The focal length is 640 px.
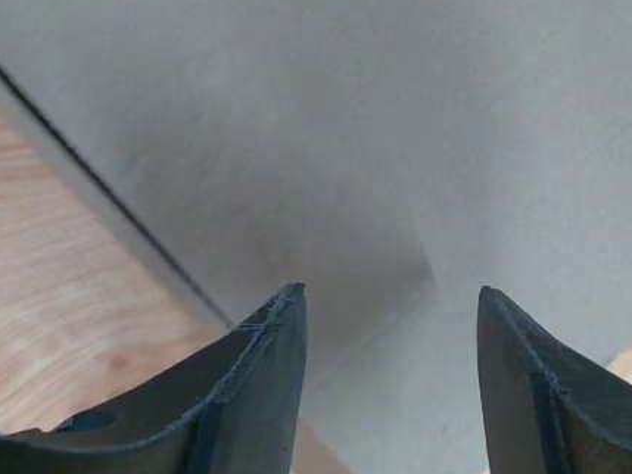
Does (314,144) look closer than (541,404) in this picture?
No

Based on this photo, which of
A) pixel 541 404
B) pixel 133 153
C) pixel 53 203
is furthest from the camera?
pixel 53 203

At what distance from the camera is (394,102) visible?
0.158 metres

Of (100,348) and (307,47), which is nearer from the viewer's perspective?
(307,47)

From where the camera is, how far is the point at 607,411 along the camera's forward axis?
0.251 ft

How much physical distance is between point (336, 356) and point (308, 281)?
0.021 metres

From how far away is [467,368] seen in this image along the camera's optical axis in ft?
0.550

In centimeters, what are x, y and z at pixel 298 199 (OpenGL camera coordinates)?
(-0.4, 0.9, -15.7)

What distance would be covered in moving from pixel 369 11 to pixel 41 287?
0.134 m

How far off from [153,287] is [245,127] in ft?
0.279

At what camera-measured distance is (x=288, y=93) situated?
0.155m

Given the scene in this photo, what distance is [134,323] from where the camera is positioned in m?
0.219

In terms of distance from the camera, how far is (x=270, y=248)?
157 mm

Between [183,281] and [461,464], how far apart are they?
0.088 metres

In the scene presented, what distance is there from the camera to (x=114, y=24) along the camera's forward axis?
0.489 feet

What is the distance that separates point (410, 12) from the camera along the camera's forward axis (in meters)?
0.155

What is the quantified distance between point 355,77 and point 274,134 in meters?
0.024

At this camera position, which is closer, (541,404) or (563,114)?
(541,404)

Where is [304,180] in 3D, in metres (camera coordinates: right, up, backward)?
(-0.002, 0.014, -0.157)

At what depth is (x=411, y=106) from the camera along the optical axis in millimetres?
158

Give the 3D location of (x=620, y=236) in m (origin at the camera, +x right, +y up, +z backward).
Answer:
(0.087, 0.000, -0.172)

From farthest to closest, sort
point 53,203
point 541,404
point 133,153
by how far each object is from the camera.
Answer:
point 53,203
point 133,153
point 541,404

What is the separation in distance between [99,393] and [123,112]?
11.0 cm
